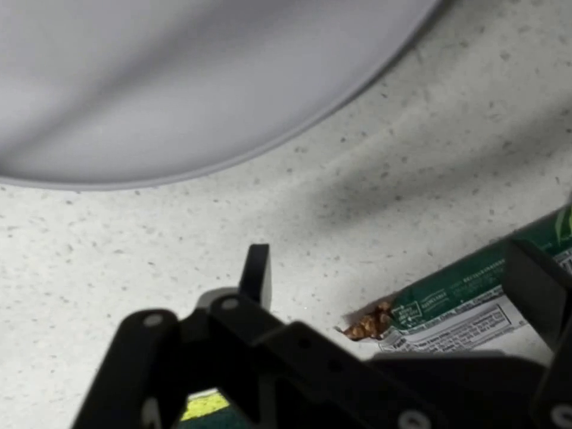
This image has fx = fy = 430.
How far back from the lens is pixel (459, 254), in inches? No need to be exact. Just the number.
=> 8
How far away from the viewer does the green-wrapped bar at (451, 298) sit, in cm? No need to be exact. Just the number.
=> 20
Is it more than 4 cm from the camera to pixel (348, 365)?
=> yes
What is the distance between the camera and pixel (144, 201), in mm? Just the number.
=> 185
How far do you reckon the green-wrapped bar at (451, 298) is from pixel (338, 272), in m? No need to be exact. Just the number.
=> 0.05
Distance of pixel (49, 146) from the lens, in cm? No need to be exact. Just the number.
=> 16
